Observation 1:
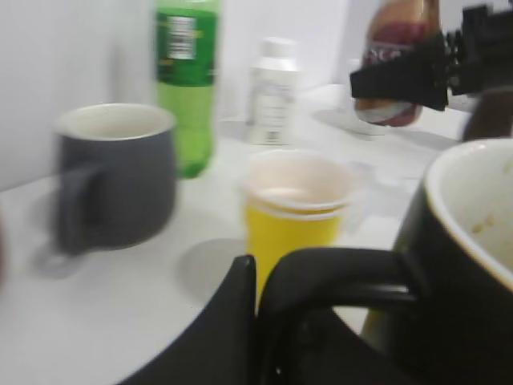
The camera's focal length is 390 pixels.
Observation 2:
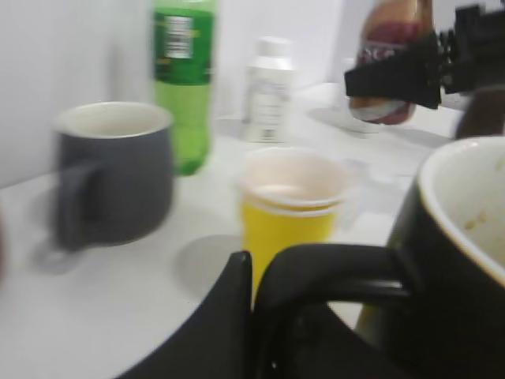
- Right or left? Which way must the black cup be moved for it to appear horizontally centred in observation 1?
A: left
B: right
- B
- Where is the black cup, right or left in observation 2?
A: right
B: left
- B
